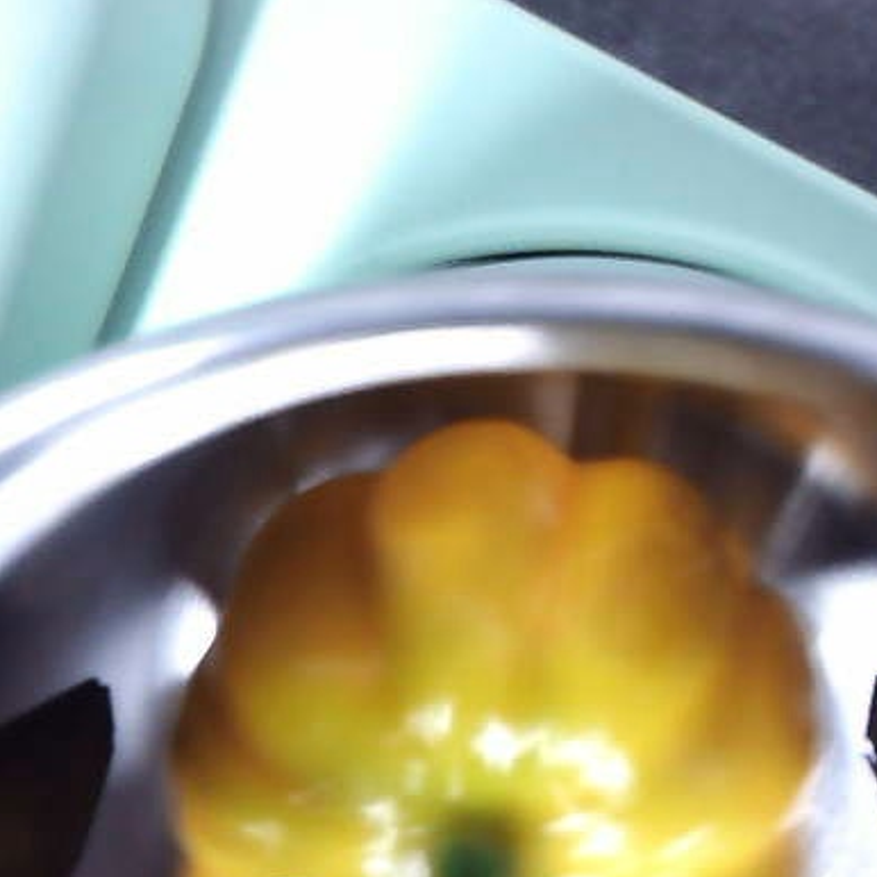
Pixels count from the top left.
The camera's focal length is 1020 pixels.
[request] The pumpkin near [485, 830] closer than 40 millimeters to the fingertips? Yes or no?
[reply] yes
